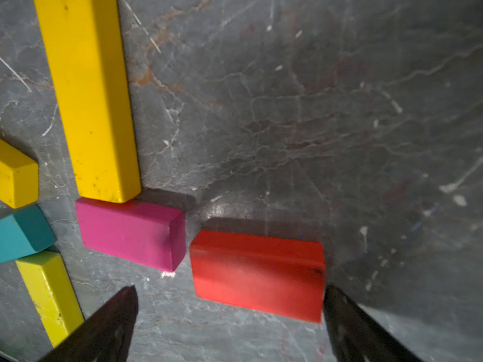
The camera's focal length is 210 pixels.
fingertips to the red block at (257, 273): 15 millimetres
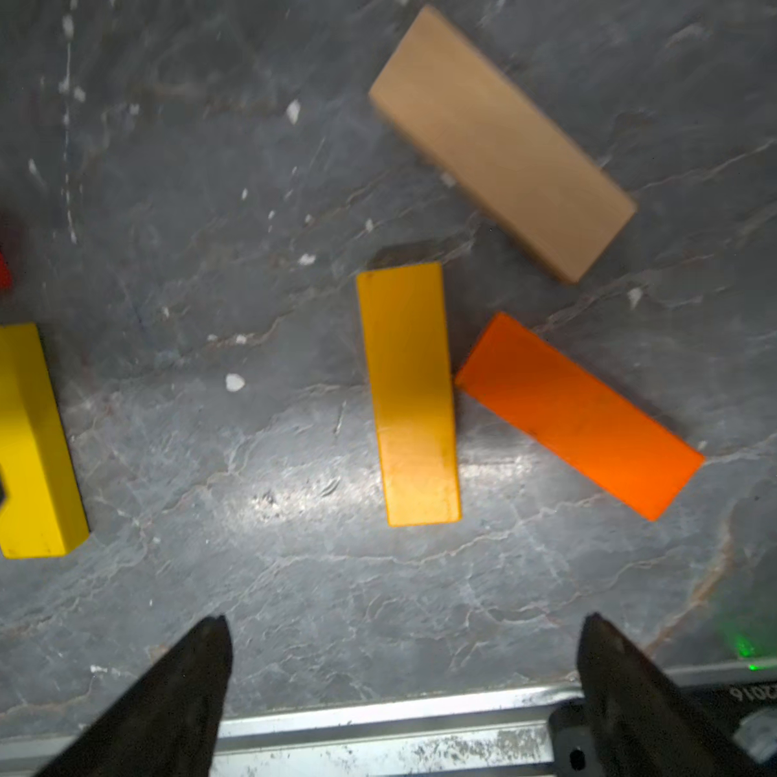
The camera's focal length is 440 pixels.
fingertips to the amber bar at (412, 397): 80 millimetres
